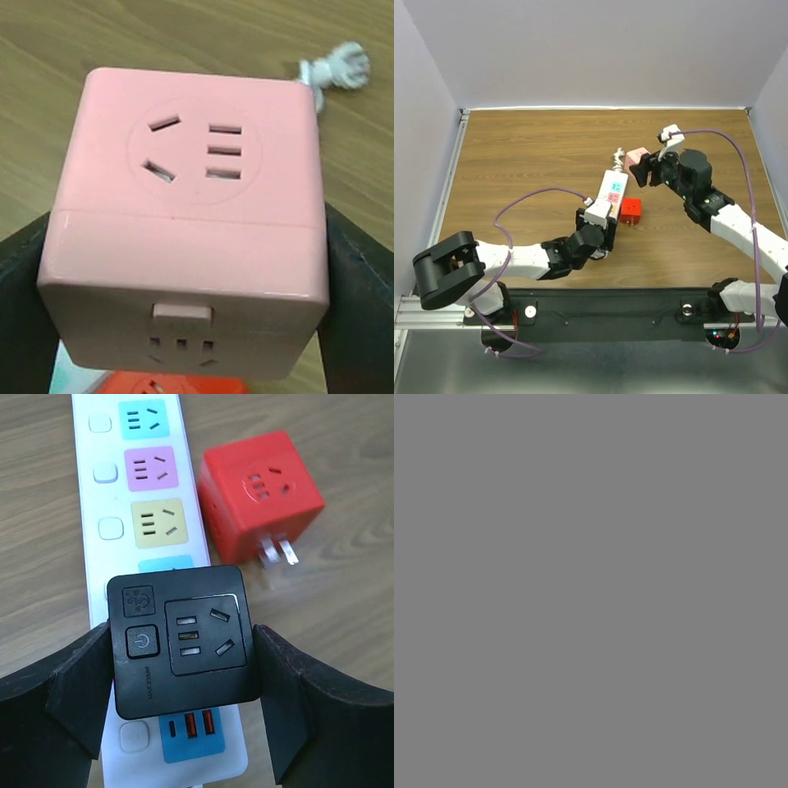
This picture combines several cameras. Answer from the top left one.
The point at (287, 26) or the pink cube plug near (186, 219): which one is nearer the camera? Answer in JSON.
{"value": "pink cube plug near (186, 219)"}

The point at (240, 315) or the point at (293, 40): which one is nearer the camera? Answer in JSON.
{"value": "point at (240, 315)"}

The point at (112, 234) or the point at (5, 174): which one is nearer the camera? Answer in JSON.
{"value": "point at (112, 234)"}

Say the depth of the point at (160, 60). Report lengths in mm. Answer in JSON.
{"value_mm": 422}

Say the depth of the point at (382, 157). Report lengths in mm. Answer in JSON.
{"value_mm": 369}

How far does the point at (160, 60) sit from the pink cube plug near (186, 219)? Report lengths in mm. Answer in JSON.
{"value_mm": 326}

